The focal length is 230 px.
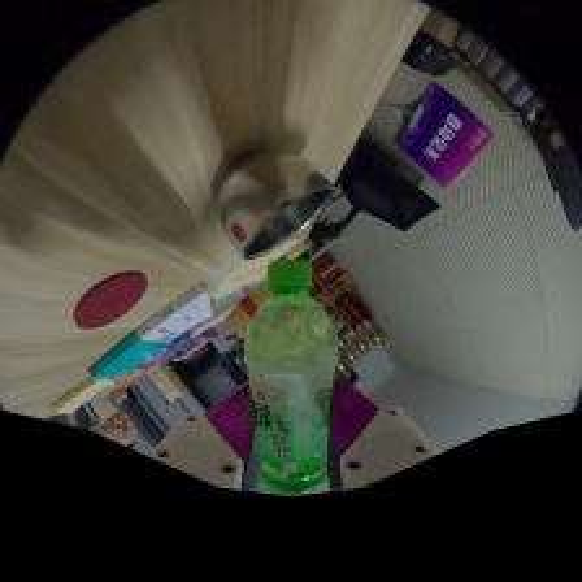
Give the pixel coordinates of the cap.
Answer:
[289, 274]

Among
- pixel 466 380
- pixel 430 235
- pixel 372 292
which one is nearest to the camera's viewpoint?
pixel 430 235

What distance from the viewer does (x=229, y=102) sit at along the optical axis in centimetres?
8.7

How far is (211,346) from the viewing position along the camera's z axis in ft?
10.914

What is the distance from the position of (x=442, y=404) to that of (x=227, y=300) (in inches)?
107.66

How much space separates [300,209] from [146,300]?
213 millimetres

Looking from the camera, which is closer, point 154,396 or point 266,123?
point 266,123

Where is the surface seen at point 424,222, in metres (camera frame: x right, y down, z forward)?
(0.986, -0.504, 1.429)

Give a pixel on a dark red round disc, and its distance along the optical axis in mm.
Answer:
(113, 300), 170 mm

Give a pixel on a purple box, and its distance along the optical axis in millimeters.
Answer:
[448, 131], 742 millimeters

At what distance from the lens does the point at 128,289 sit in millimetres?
180

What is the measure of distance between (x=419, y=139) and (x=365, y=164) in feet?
1.398

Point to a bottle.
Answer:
(289, 385)

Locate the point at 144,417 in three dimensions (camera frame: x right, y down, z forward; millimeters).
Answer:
(-2517, 2162, 2740)

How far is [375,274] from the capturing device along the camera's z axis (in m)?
2.563

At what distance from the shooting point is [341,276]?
3.258 m

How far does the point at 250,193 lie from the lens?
12.7 centimetres

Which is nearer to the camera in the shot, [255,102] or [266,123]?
[255,102]

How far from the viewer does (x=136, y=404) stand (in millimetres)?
2827

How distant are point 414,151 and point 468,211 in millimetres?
505

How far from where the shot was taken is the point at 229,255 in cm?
32.6
